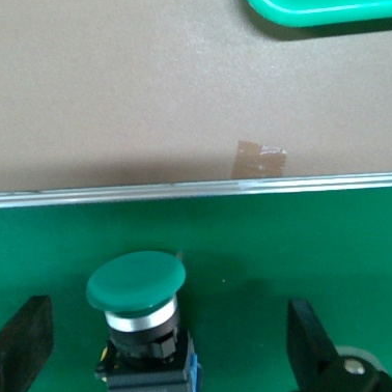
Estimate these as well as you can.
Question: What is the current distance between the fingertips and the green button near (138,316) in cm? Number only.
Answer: 1.7

